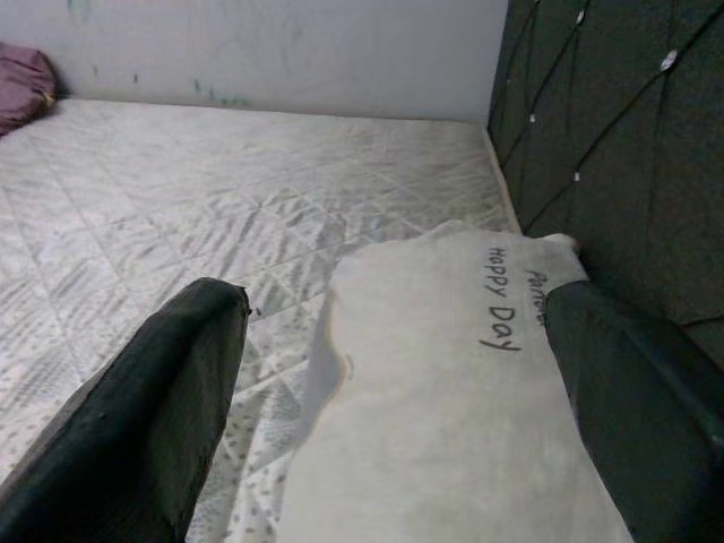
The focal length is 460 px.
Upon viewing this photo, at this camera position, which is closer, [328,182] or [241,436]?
[241,436]

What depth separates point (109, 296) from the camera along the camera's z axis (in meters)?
0.68

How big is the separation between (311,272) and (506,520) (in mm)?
513

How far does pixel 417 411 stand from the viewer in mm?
350

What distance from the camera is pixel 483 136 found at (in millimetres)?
1173

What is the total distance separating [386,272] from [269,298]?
243 millimetres

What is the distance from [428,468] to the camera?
31.5 centimetres

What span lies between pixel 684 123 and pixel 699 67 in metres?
0.04

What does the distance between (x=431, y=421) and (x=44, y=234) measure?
78.0 centimetres

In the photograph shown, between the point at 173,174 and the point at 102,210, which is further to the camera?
the point at 173,174

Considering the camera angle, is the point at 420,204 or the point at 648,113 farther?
the point at 420,204

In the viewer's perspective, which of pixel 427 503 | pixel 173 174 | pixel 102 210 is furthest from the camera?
pixel 173 174

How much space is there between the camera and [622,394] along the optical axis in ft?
0.25

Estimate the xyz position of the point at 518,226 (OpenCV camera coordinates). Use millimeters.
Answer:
(284, -75, 838)

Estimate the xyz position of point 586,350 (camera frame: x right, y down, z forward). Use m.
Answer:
(0.043, 0.015, 0.088)

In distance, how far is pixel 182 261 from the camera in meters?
0.75

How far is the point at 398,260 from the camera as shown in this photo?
516mm

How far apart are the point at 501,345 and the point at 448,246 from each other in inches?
6.77

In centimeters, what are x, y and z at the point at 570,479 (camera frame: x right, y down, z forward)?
(13.2, 13.3, 29.2)

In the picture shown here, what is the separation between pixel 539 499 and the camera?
0.924 feet

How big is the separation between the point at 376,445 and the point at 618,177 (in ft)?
1.25

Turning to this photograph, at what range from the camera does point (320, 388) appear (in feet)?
1.39

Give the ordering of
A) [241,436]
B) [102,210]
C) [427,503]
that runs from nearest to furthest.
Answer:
1. [427,503]
2. [241,436]
3. [102,210]
